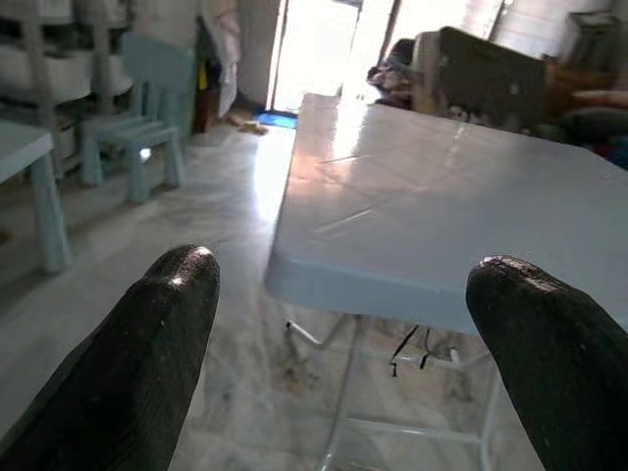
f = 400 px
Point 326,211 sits 0.392 m from the camera.
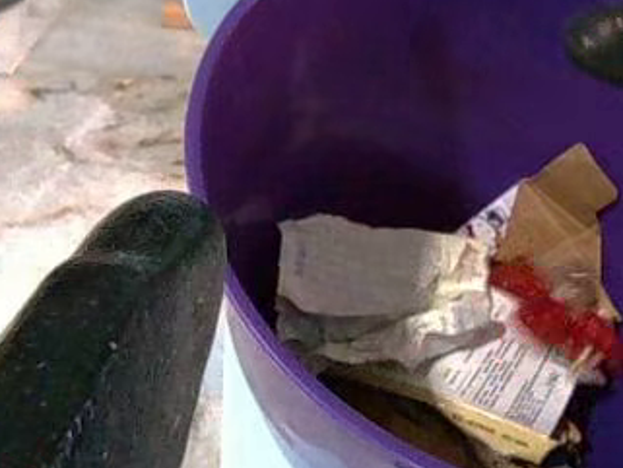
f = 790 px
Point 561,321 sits 0.457 m from the camera.
